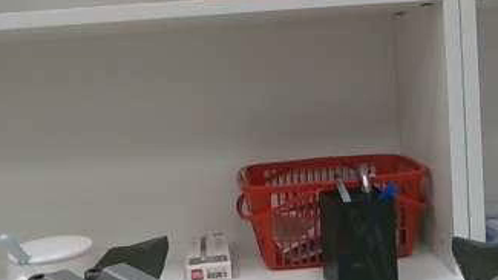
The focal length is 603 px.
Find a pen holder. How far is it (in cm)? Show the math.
Position in the image: (359, 239)
Edges: (320, 234), (397, 234)
Apparent size = 397 - 320 = 77 px
True size: about 8.9 cm
Depth = focal length * true size / apparent size = 603 * 8.9 / 77 = 69.7 cm
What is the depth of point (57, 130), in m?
0.911
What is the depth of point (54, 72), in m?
0.903
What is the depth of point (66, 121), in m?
0.910
